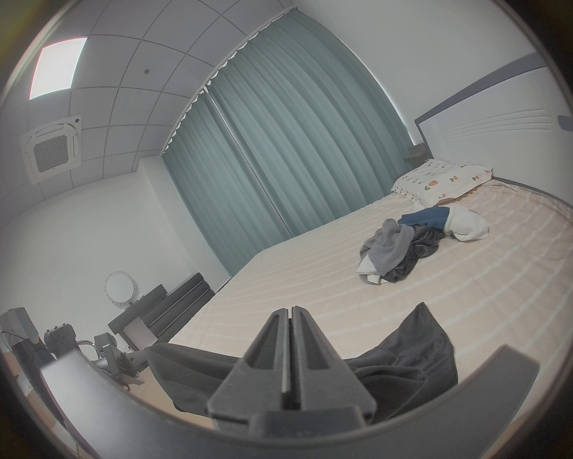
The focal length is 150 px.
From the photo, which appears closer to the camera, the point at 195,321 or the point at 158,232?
the point at 195,321

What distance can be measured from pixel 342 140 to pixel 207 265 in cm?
278.1

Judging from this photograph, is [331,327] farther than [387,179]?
No

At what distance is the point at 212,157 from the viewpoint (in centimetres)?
200.9

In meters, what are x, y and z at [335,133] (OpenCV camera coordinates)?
(0.508, -0.979, 1.380)

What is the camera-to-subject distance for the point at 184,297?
80.35 inches

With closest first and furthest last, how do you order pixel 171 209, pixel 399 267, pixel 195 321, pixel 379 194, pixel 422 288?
pixel 422 288 < pixel 399 267 < pixel 195 321 < pixel 379 194 < pixel 171 209

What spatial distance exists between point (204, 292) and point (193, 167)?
207.8cm

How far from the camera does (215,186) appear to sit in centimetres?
217.5

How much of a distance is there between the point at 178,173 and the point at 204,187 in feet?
2.487

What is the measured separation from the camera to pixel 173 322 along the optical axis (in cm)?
171.8

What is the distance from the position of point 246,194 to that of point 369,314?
1.967 metres

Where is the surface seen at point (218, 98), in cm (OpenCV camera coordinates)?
(-92.4, -178.6, 161.5)

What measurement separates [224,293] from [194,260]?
1.673m

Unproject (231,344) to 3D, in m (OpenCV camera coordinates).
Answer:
(-0.224, 0.473, 0.532)

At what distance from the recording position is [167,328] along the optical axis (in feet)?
5.301

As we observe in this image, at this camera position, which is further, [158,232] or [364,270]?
[158,232]

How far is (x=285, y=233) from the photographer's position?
2.039m

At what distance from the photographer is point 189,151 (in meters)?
2.110

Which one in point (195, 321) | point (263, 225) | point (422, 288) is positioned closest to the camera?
point (422, 288)

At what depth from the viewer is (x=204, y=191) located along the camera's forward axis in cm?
229.7

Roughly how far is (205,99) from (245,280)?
2498 mm

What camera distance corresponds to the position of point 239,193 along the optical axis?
2.066 metres
